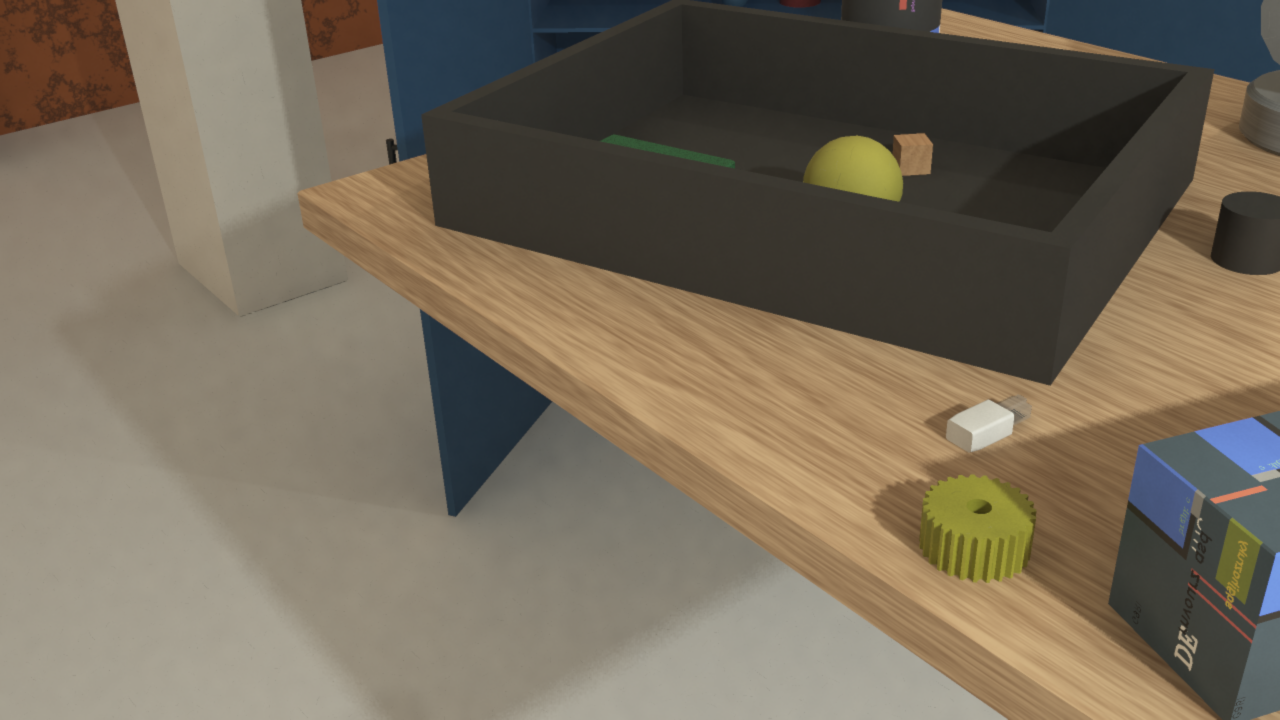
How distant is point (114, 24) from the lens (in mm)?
3770

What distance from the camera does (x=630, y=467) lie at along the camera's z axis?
2.145 meters

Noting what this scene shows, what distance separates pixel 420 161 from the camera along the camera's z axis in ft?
3.044

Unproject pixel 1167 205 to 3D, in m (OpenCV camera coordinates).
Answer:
(0.325, -0.095, 0.790)

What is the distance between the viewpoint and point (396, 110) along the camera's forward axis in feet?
5.587

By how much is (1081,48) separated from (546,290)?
607 mm

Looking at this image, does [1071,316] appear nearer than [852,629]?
Yes

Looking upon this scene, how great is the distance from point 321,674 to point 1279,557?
1532mm

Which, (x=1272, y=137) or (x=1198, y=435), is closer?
(x=1198, y=435)

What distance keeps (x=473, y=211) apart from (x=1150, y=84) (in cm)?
44.1

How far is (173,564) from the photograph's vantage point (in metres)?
1.966

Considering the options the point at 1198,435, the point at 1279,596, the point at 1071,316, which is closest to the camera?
the point at 1279,596

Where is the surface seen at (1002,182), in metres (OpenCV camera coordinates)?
(0.240, -0.118, 0.849)

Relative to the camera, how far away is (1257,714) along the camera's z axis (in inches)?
17.40

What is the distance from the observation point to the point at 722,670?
1728 millimetres

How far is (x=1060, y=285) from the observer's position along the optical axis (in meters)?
0.608

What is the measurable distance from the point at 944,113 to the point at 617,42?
0.786 ft
